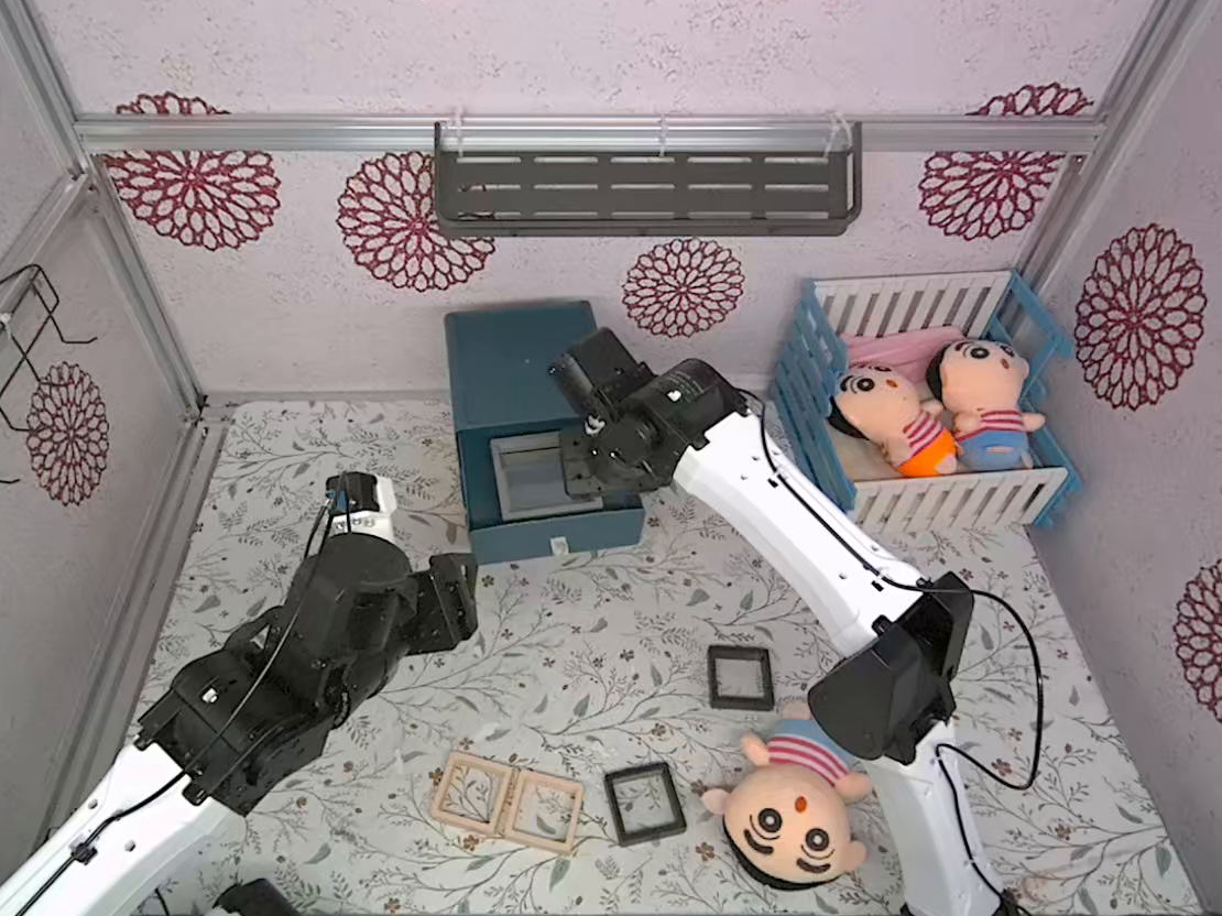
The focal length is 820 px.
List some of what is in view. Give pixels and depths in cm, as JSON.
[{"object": "pink crib blanket", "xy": [917, 349], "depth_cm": 115.4}, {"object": "plush doll orange pants", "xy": [876, 406], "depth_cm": 105.1}, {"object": "plush doll blue pants", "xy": [980, 381], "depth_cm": 103.9}]
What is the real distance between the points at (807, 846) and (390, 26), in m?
0.924
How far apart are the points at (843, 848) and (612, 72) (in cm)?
84.0
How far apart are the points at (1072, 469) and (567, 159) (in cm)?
73.9
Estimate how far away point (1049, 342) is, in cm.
103.4
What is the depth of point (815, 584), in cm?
56.3
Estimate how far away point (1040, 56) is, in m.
0.913
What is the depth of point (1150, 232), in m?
0.916
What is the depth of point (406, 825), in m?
0.847
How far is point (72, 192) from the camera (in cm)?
93.9
